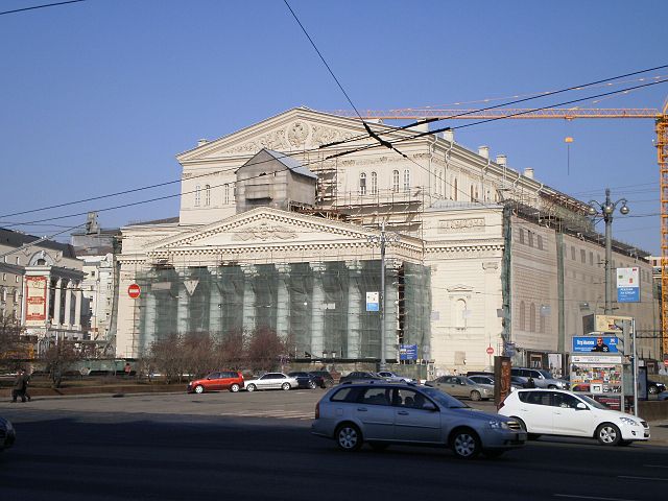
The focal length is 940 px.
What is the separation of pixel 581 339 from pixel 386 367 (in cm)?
3825

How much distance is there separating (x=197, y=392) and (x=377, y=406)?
42707mm

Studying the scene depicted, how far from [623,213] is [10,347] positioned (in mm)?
43354

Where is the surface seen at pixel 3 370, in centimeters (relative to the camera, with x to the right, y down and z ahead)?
(-2391, 865, 6825)

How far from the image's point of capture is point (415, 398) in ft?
73.5

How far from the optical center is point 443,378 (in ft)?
192

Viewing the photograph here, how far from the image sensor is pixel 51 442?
24.9m

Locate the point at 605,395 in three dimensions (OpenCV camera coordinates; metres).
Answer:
(9.99, 5.31, 34.66)

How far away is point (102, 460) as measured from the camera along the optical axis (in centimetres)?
2008

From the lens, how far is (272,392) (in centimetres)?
6344

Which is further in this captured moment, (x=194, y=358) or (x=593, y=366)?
(x=194, y=358)

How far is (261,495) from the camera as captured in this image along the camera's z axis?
49.7ft

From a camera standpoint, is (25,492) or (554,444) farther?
(554,444)

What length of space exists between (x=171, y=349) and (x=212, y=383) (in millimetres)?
8729

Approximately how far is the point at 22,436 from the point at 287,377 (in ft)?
140

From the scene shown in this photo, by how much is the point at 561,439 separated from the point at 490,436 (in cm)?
999

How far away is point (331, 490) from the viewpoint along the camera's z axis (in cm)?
1590

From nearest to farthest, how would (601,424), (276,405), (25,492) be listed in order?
(25,492)
(601,424)
(276,405)

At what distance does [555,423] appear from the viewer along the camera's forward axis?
93.5 ft

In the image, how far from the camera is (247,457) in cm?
2112

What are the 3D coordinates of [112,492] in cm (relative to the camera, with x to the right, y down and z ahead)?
(-360, 392, 1529)

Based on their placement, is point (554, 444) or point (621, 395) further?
point (621, 395)

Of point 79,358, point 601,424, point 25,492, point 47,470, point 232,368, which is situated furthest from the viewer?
point 232,368
